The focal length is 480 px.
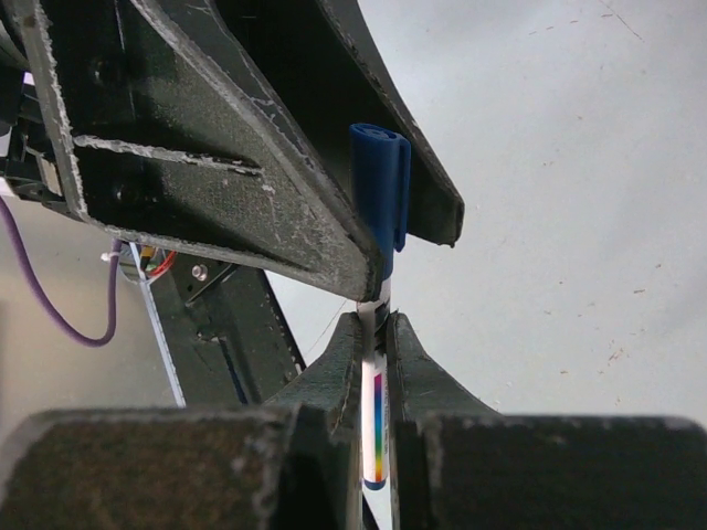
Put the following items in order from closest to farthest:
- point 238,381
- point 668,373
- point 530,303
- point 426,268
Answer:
point 668,373 < point 530,303 < point 426,268 < point 238,381

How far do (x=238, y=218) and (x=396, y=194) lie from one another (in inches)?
1.51

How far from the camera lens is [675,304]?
0.249m

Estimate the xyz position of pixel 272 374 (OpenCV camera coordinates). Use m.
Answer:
(-0.063, 0.086, 0.376)

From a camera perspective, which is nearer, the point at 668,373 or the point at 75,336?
the point at 668,373

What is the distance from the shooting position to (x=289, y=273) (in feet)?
0.363

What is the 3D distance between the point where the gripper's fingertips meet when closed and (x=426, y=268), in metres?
0.184

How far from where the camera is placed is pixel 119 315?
48.5cm

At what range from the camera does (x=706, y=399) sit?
23.5 cm

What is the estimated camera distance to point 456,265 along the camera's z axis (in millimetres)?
316

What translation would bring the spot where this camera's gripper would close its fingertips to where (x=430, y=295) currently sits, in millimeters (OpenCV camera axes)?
(45, 3, 174)

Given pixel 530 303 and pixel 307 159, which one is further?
pixel 530 303

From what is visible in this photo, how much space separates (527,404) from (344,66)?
23.0 centimetres

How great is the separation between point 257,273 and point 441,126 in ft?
0.617

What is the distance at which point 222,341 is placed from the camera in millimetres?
406

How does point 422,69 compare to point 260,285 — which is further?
point 260,285

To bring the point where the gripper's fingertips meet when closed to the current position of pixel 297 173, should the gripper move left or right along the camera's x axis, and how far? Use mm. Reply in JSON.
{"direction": "left", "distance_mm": 19}

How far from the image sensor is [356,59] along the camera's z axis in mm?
128

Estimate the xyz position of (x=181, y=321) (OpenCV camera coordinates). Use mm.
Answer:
(-153, 51, 433)

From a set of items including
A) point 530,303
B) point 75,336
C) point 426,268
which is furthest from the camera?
point 75,336

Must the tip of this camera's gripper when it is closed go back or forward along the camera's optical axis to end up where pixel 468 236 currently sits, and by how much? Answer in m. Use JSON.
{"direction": "forward", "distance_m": 0.166}

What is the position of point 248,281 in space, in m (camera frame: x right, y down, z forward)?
(-0.088, 0.013, 0.403)

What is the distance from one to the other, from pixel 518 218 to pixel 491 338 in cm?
7.9

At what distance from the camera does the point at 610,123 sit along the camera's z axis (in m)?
0.281

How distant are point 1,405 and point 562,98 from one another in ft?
2.182

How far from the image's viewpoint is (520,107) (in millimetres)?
311
